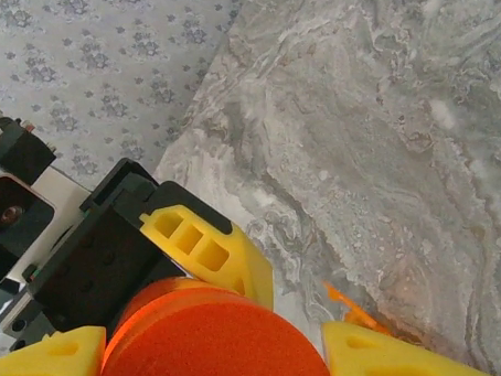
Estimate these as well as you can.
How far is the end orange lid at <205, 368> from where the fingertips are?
1.5 centimeters.

